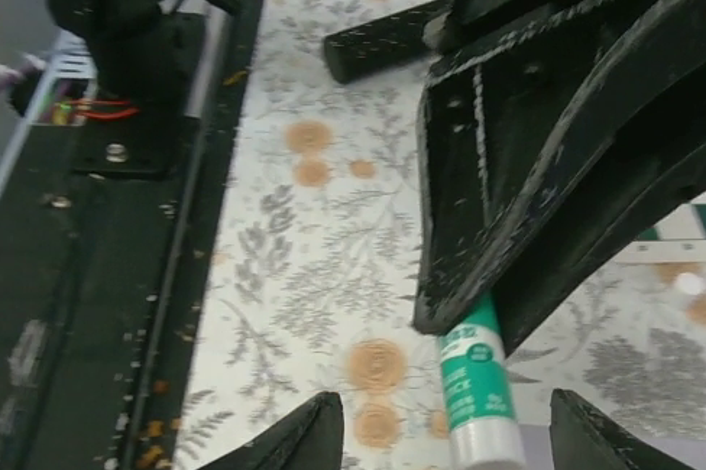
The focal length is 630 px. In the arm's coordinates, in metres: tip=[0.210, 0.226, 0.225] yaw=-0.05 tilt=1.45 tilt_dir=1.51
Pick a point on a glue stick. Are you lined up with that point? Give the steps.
Glue stick: pixel (486, 443)
Where the gripper would land if lowered straight down: (437, 440)
Offset right in the picture ~ 0.011 m
Offset up in the picture ~ -0.004 m
Picture right, in the arm's axes = (cos(yaw), sin(yaw)) = (cos(-0.05), sin(-0.05)) = (0.999, -0.050)
Picture up, in the arm's axes = (-sin(yaw), cos(yaw)) = (0.050, 0.999)
Move = offset right * picture right + offset up * picture up = 0.011 * (0.999, -0.050) + (-0.004) * (0.050, 0.999) = (0.011, -0.005) m
Goal = tip + move = (0.210, 0.226) + (0.011, -0.005) = (0.221, 0.221) m
Distance to move = sqrt(0.011**2 + (-0.005)**2) = 0.012 m
Lined up (within 0.02 m)? 0.012 < 0.02, so yes
